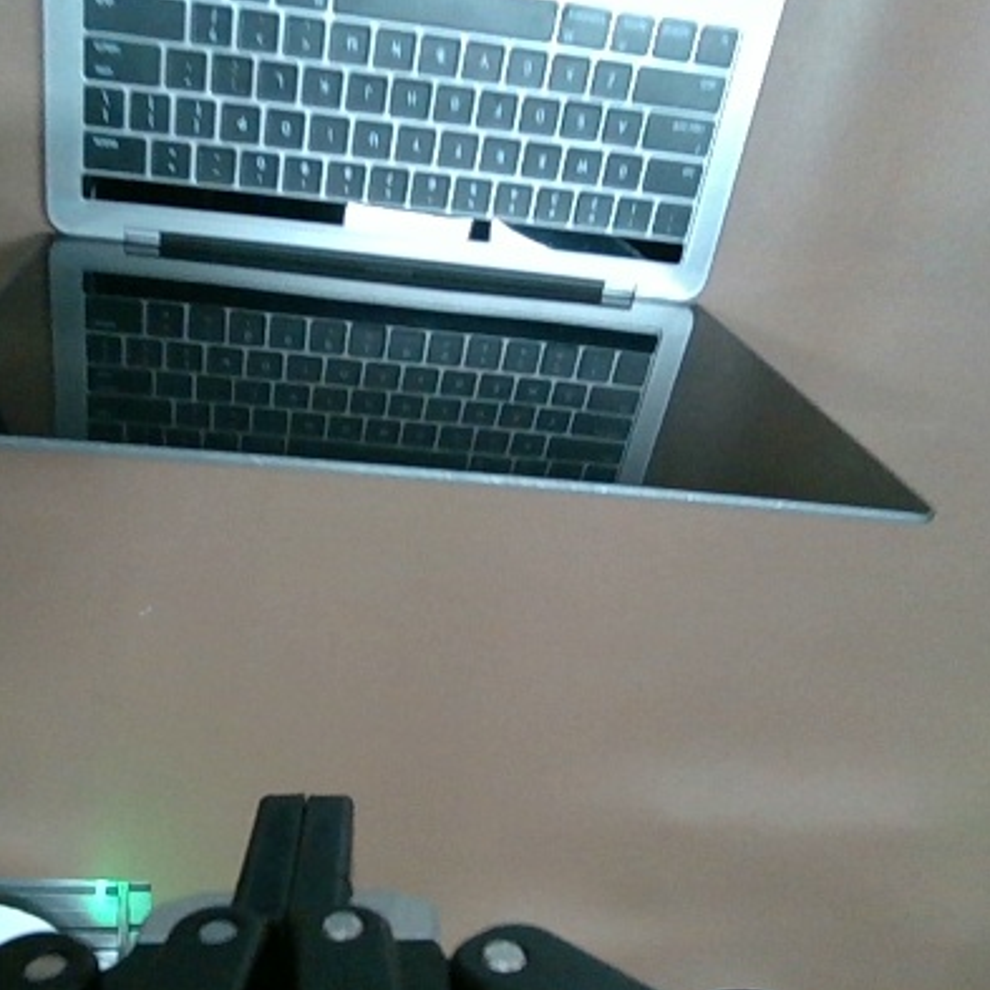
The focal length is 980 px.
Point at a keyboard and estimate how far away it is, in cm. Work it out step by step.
Position in the image: (245, 71)
Endpoints: (84, 63), (717, 113)
Apparent size = √((717 − 84)² + (113 − 63)²) = 635 px
Actual size ≈ 27.0 cm
Distance = focal length × actual size ÷ apparent size = 980 × 27.0 ÷ 635 = 41.7 cm
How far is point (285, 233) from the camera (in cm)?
43.4
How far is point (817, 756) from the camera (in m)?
0.611
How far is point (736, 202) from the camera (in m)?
0.448
